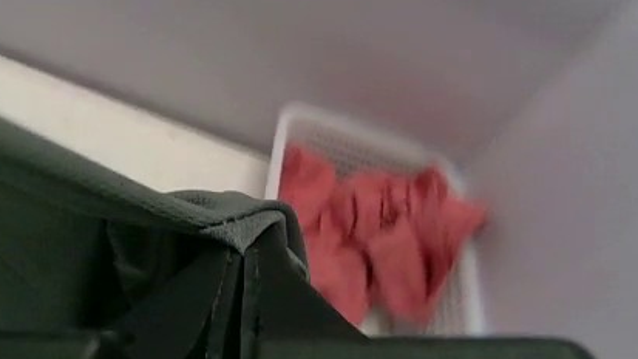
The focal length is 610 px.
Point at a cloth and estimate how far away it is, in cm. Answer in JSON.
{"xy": [385, 232], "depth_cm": 73.1}
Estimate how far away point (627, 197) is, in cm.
53.6
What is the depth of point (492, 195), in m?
0.736
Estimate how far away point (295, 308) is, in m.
0.085
